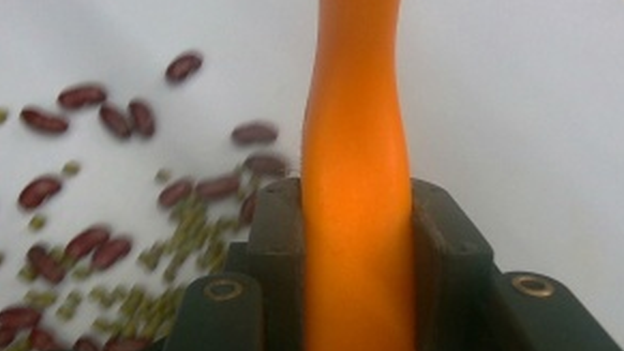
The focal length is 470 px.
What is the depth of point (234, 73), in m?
0.19
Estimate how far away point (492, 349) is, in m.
0.07
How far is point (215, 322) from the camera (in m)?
0.07
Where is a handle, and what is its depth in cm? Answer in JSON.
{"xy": [354, 127], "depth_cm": 7.6}
